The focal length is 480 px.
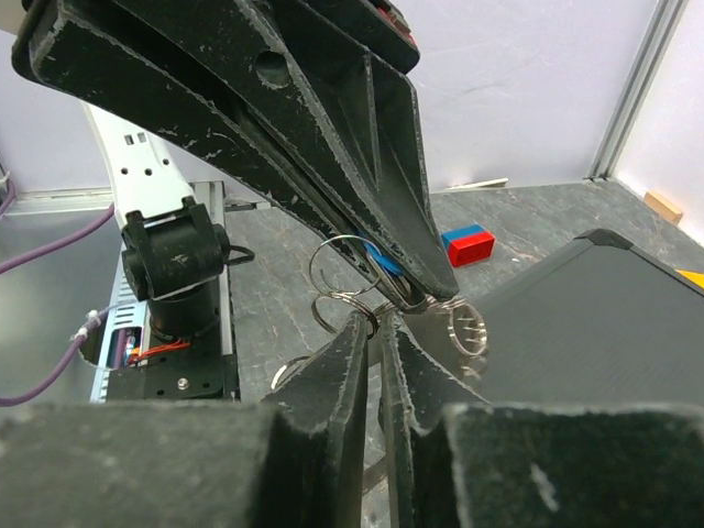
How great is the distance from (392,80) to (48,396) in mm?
447

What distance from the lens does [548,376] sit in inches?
14.31

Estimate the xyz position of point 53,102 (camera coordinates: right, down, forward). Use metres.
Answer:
(-0.389, -0.211, 0.641)

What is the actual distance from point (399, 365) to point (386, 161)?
8.1 cm

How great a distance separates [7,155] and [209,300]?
1.351 feet

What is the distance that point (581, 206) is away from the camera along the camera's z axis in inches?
30.58

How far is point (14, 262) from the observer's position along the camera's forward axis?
0.384 metres

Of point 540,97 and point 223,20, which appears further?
point 540,97

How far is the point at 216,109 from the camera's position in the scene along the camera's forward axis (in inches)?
4.93

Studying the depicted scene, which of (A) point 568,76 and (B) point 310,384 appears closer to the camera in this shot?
(B) point 310,384

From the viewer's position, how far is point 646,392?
0.359 meters

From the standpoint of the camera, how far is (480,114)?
31.30 inches

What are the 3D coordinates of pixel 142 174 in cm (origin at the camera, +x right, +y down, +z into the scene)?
(-17.5, -7.5, 40.9)

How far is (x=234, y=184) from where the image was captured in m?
0.764

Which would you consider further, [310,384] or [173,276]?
[173,276]

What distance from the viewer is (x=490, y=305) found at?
1.368ft

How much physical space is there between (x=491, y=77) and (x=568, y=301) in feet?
1.544

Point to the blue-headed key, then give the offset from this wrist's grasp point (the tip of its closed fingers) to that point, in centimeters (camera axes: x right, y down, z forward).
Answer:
(384, 262), offset (0.2, -1.8, -1.3)
